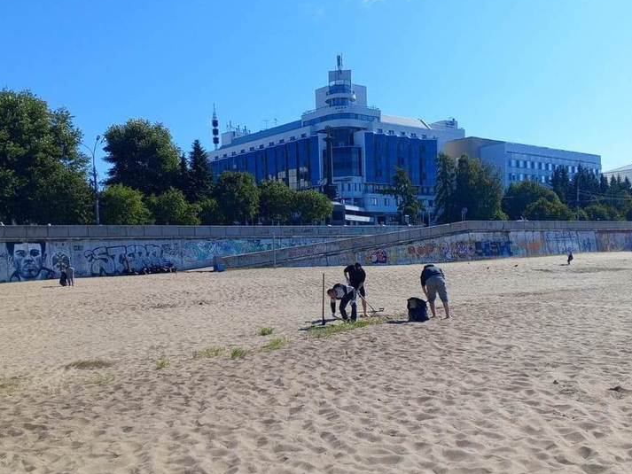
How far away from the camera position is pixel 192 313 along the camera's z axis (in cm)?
1828

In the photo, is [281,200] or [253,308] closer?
[253,308]

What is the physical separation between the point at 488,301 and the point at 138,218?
37.1 metres

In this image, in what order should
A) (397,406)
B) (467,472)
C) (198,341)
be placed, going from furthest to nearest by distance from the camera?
(198,341) → (397,406) → (467,472)

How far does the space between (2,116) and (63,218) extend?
9.60m

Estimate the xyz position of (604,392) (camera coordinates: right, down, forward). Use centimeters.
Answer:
(363, 196, 670)

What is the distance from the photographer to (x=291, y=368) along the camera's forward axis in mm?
9227

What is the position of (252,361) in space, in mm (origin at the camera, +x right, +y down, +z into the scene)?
(-1190, 2329, 9923)

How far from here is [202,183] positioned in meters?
61.1

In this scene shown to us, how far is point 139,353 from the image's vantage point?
38.5 feet

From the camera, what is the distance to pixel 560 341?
1010 cm

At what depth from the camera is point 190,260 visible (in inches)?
1625

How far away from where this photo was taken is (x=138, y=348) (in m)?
12.3

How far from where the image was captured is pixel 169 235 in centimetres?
4017

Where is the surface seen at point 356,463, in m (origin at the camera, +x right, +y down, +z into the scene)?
(0.39, 2.17, 5.09)

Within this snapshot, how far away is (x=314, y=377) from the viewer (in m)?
8.48

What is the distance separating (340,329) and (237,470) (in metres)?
8.15

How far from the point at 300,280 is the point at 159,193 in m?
36.7

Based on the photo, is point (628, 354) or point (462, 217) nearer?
point (628, 354)

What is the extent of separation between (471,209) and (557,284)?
53427mm

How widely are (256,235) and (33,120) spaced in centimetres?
2183

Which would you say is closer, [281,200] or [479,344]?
[479,344]

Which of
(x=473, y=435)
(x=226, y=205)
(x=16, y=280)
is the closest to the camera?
(x=473, y=435)
